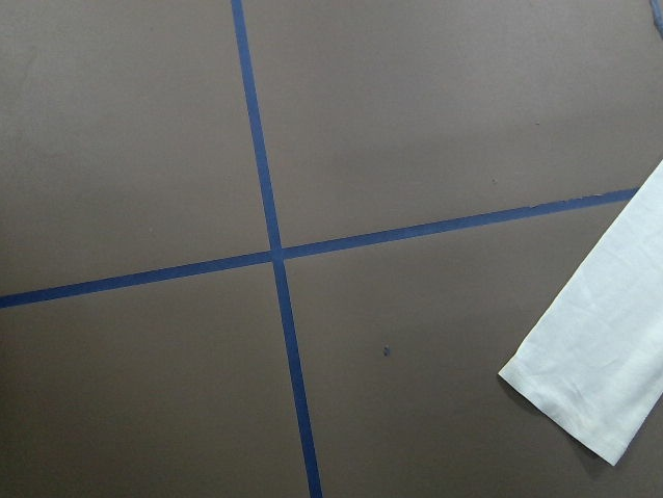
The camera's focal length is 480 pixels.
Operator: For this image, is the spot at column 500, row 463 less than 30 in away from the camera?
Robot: yes
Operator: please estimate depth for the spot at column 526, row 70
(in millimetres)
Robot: The spot at column 526, row 70 sits about 456 mm away.
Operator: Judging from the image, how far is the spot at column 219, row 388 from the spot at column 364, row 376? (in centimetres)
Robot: Roughly 12.1 cm.
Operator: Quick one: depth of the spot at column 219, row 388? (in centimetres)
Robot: 40.3 cm, roughly.
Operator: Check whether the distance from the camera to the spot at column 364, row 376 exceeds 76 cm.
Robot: no
